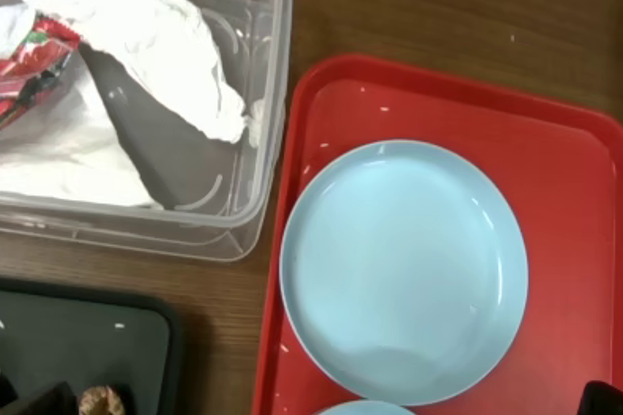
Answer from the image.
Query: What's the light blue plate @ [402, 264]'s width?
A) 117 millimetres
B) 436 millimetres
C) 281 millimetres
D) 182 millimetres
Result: D)
